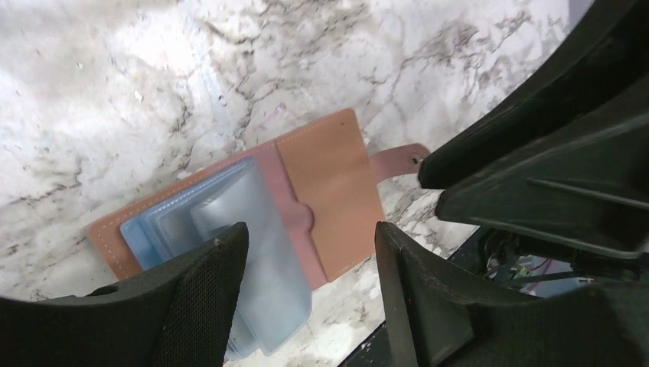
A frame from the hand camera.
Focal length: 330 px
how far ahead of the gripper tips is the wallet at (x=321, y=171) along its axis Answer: 0.059 m in the pointing direction.
